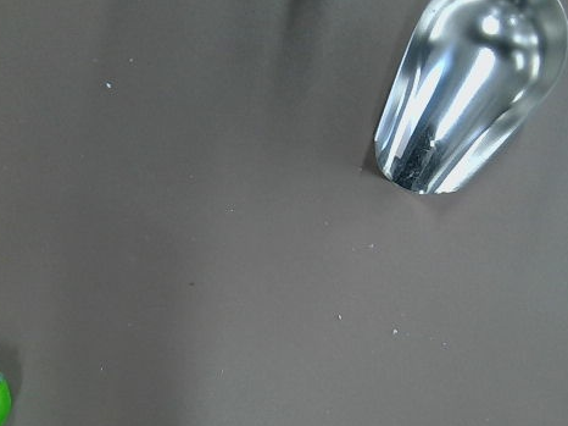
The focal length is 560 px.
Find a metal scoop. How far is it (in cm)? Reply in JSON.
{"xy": [484, 59], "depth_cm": 37.6}
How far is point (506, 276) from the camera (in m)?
0.404
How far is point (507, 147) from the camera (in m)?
0.401
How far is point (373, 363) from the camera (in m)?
0.401
